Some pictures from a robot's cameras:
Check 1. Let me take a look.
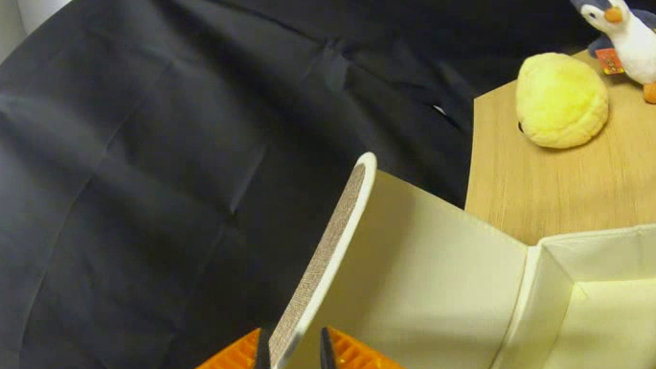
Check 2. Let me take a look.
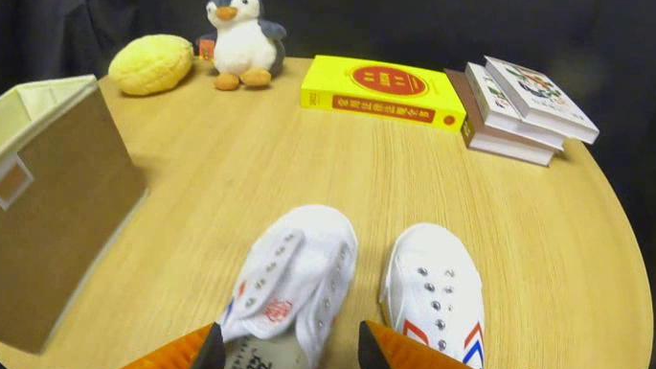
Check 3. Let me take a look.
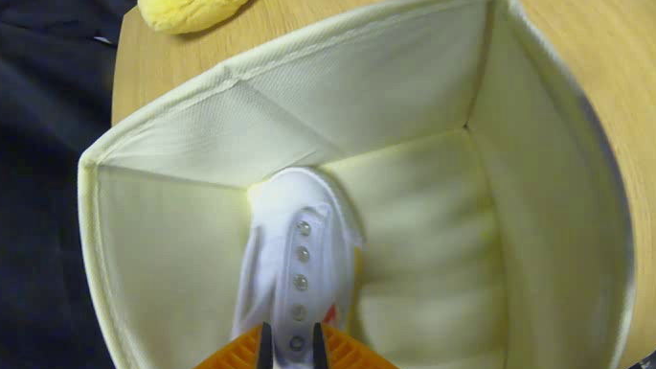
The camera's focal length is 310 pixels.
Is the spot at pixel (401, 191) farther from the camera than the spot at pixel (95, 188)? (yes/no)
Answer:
yes
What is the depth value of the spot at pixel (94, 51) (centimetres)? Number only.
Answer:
55.6
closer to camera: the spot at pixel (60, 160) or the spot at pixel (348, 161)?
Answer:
spot at pixel (348, 161)
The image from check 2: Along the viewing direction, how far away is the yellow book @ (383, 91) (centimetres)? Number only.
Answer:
46.7
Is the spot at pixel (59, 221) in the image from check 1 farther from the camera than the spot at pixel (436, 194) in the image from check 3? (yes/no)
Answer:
yes
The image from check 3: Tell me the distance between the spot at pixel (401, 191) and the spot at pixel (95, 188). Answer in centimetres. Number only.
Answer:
18.5
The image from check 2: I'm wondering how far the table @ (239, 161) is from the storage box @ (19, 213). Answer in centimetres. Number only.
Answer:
26.7
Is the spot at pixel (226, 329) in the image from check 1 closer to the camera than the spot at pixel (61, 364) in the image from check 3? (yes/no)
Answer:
no
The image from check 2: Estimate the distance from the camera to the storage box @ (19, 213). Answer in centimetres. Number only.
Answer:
15.2
